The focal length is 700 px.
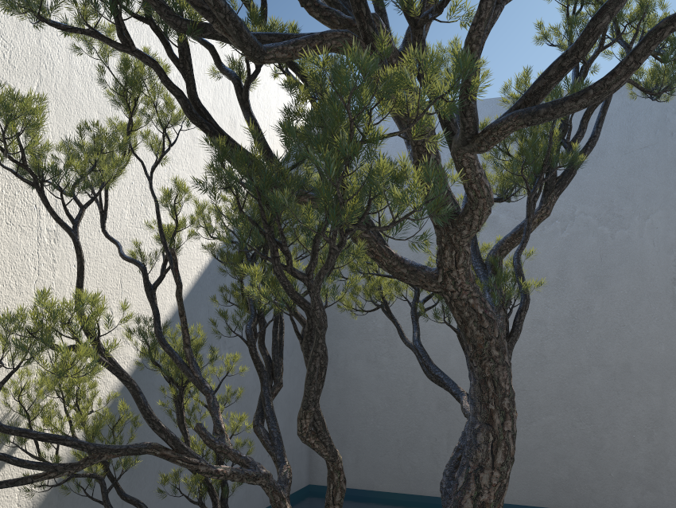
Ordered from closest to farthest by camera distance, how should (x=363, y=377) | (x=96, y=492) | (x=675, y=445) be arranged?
(x=96, y=492)
(x=675, y=445)
(x=363, y=377)

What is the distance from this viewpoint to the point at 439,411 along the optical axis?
4863 mm

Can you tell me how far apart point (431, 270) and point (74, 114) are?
175 cm

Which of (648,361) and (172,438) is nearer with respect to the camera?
(172,438)

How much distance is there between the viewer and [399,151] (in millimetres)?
5157

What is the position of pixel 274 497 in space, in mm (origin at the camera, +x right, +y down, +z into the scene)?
(-189, 727, 2053)

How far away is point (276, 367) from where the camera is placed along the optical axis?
251 centimetres

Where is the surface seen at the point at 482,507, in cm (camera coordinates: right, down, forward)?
(38, 67, 182)

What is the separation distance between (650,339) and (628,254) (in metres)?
0.55

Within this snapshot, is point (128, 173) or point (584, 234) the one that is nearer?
point (128, 173)

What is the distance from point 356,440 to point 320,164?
4.15 metres

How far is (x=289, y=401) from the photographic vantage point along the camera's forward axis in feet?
15.9

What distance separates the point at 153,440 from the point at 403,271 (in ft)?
6.24

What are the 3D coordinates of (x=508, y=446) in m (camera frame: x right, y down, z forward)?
(0.46, 0.52, 1.89)

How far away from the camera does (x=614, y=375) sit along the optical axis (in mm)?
4506

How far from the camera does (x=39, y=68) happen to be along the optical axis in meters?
2.76

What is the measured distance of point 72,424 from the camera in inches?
89.6

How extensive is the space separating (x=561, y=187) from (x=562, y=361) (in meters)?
2.63

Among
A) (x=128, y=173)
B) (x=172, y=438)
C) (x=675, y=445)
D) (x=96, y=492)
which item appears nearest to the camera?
(x=172, y=438)

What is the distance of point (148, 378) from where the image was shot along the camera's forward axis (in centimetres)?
332

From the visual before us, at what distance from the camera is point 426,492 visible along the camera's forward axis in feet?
15.9

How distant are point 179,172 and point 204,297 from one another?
689 millimetres

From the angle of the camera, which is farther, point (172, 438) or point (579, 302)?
point (579, 302)
